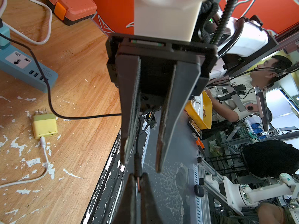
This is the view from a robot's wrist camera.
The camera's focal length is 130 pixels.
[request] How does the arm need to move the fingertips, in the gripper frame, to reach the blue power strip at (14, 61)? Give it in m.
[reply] 0.275 left, 0.048 up, 0.231 forward
